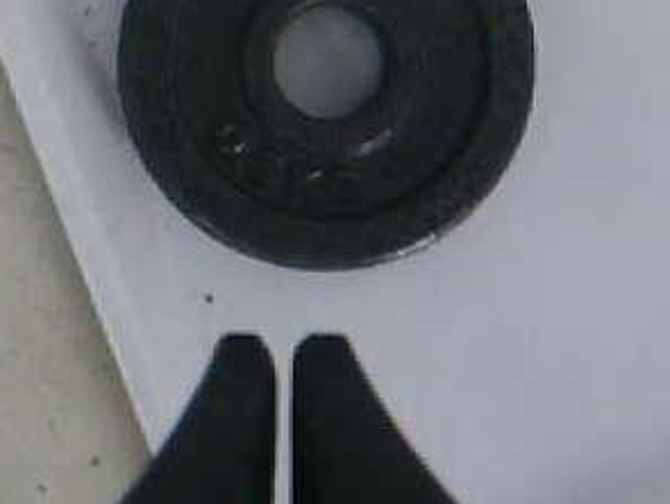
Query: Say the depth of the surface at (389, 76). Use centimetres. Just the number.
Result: 24.6
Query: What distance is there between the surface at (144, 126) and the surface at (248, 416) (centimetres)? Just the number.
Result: 14.5
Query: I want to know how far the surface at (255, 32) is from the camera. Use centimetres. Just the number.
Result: 23.6
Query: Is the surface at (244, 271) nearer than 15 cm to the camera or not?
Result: No
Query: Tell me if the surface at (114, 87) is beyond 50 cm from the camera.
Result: No
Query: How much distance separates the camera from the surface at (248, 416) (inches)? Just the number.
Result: 3.9
